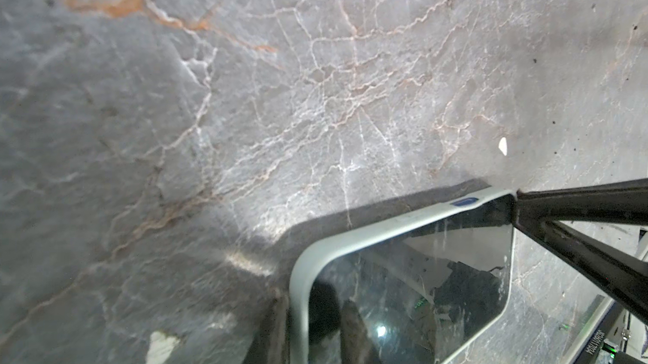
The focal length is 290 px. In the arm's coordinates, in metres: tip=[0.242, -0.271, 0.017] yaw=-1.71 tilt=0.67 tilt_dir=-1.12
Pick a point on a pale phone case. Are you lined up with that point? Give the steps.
Pale phone case: at (299, 296)
Where the gripper would land if lowered vertically: (311, 315)
Gap right in the picture ≈ -0.005 m
Gap up in the picture ≈ 0.007 m
Picture right, in the arm's axes = (cos(yaw), sin(yaw)) = (cos(-1.71), sin(-1.71)) = (-0.139, -0.990)
Picture up, in the arm's axes = (-sin(yaw), cos(yaw)) = (0.990, -0.139)
Move = gap right · picture right + gap up · picture up = -0.005 · (-0.139, -0.990) + 0.007 · (0.990, -0.139) = (0.008, 0.004) m
Target = tip + move = (0.242, -0.271) + (0.008, 0.004) = (0.250, -0.267) m
Distance to move = √(0.008² + 0.004²) = 0.009 m
Lined up (within 0.02 m)? 0.009 < 0.02, so yes
